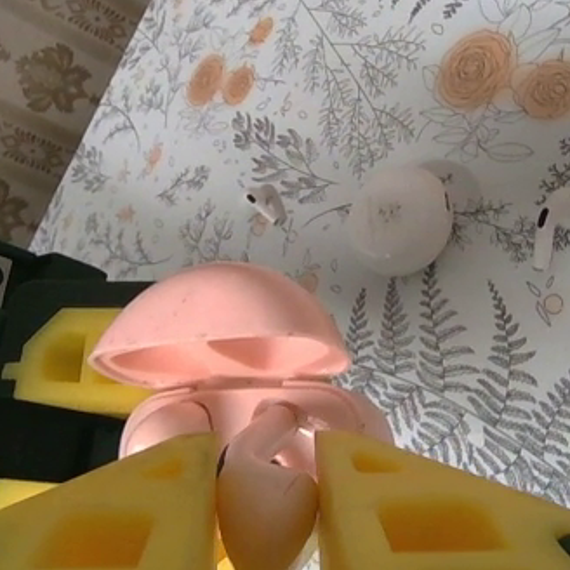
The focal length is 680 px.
Operator: The case lid at pixel 212,322 length? Reply in plain English.
Robot: The estimate for the length of the case lid at pixel 212,322 is 3.8 cm.
Operator: Quick check: width of the case lid at pixel 212,322? Reply in plain English.
Robot: The real-world width of the case lid at pixel 212,322 is close to 2.1 cm.
Operator: The case lid at pixel 212,322 or the white earbud at pixel 569,209, farther from camera? Reply in plain English.
Robot: Of the case lid at pixel 212,322 and the white earbud at pixel 569,209, the camera is farther from the white earbud.
